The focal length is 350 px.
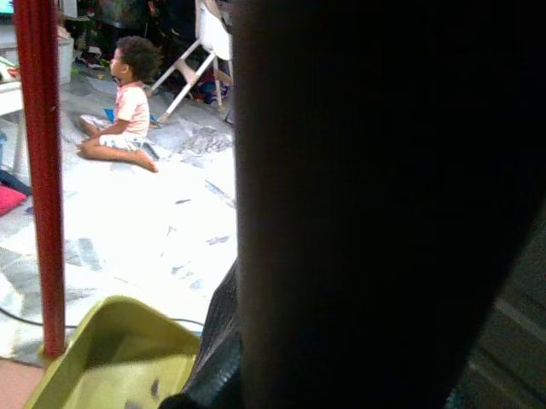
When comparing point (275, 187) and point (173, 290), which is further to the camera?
point (173, 290)

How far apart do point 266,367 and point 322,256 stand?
0.084 feet

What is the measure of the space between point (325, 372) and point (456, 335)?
0.082 feet

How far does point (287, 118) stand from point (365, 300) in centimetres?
3.5

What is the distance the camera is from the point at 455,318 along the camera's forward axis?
6.1cm

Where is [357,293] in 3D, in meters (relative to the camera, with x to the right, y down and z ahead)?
(0.015, 0.017, 0.061)

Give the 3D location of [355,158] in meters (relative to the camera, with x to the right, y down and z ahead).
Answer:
(0.014, -0.007, 0.058)

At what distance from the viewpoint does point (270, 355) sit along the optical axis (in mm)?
67

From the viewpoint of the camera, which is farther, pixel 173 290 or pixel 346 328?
pixel 173 290

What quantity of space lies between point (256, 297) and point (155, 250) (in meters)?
1.25

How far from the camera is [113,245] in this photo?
3.892 feet

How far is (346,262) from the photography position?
0.06 metres

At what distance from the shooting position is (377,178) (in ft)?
0.19

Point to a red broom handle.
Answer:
(39,169)

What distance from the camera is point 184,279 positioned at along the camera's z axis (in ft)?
3.81

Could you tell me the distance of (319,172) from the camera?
0.197ft

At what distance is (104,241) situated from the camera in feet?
3.91
